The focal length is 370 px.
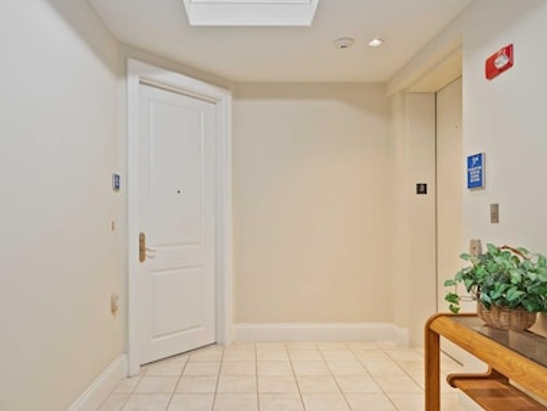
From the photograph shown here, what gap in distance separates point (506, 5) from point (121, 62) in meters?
2.39

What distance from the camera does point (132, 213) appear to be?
2.68 m

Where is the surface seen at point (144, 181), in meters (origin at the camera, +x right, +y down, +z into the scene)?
(-1.01, -0.18, 2.80)

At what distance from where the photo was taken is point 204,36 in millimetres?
2597

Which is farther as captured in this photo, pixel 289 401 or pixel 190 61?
pixel 190 61

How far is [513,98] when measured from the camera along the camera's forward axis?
1971 mm

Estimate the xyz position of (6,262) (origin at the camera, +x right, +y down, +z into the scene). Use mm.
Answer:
(-1053, 224, 1366)

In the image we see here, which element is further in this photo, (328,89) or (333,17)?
(328,89)

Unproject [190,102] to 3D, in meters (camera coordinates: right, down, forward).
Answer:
(-0.73, -0.87, 3.16)

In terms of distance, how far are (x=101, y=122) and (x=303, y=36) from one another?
1.50 m

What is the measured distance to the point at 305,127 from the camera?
3.56 m

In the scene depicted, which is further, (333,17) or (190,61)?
(190,61)

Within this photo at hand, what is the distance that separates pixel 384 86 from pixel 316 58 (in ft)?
3.05

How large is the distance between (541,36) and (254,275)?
8.52 feet

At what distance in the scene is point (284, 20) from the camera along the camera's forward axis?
2.47 meters

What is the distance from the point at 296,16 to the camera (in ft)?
8.13

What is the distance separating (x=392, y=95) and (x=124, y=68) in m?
2.36

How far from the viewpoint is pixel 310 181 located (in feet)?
11.7

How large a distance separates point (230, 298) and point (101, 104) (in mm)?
1934

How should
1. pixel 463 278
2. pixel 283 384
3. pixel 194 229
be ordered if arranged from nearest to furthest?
1. pixel 463 278
2. pixel 283 384
3. pixel 194 229

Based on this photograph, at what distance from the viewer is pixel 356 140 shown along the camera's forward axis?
361cm

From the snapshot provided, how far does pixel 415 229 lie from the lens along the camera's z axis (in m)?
3.39

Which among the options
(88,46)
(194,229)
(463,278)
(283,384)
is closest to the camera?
(463,278)
